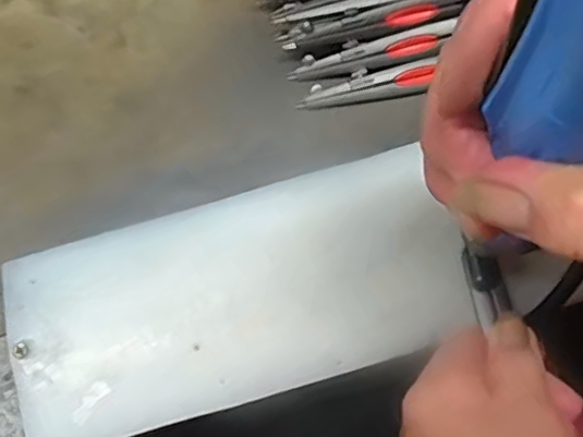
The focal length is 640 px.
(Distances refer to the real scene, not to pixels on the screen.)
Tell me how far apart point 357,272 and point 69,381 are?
0.139 metres

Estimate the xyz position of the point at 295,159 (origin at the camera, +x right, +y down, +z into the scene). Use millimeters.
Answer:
(2, -29, 315)

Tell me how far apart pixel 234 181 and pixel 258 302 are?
61mm

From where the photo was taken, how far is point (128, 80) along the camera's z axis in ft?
1.093

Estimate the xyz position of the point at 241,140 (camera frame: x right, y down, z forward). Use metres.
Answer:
(-0.025, -0.039, 0.321)

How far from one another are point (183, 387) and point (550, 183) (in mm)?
194

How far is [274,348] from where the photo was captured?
28.8cm

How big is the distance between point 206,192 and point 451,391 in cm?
14.3

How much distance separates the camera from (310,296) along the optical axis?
0.295 meters

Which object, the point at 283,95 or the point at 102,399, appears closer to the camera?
the point at 102,399

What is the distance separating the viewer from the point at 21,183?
0.313m

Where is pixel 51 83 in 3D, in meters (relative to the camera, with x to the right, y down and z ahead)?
(-0.125, -0.070, 0.332)

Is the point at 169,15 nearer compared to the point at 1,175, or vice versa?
the point at 1,175

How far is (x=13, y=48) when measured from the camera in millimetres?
338

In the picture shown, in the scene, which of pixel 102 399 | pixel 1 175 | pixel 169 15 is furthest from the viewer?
pixel 169 15

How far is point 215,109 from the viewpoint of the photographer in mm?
326

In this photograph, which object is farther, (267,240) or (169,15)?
(169,15)

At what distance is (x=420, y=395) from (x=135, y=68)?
214mm

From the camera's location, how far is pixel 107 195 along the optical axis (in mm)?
310

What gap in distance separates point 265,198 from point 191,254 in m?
0.044

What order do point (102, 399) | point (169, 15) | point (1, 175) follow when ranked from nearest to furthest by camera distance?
point (102, 399), point (1, 175), point (169, 15)

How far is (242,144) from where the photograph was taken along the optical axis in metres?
0.320

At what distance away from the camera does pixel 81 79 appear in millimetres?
334
